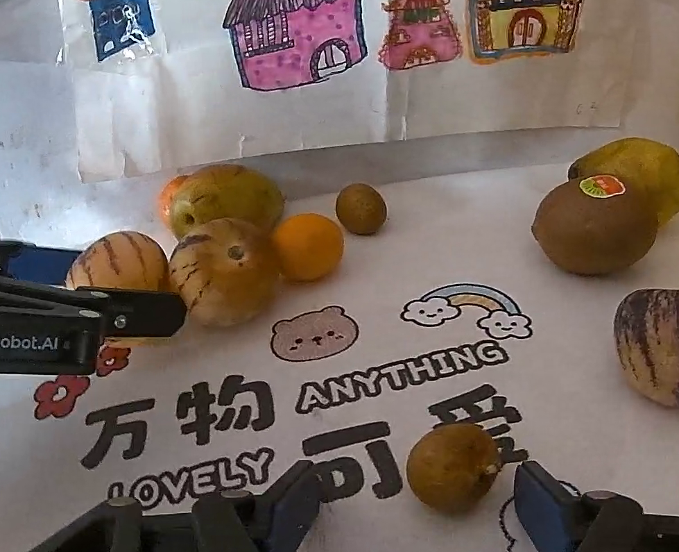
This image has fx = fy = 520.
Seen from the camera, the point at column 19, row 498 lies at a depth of 16.8 centimetres.
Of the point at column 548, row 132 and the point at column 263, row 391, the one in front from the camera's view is the point at column 263, row 391.
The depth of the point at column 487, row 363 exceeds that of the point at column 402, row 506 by 4.7 centimetres.
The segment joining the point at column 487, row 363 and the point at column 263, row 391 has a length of 9.0 centimetres.
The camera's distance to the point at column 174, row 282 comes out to 21.8 centimetres.
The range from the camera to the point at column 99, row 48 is 25.5 centimetres.
